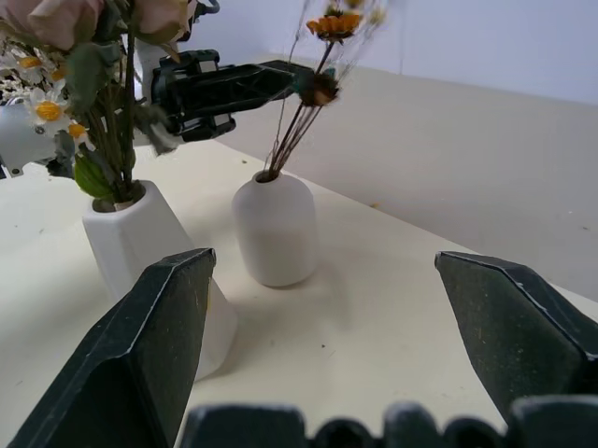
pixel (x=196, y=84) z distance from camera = 23.8 centimetres
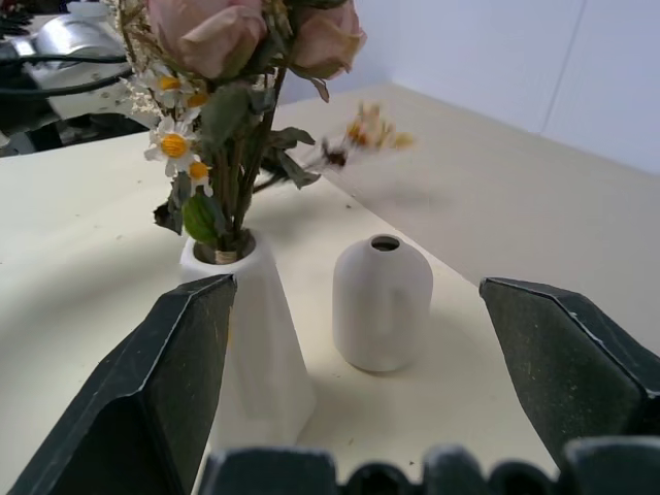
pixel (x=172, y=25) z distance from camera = 13.5 centimetres
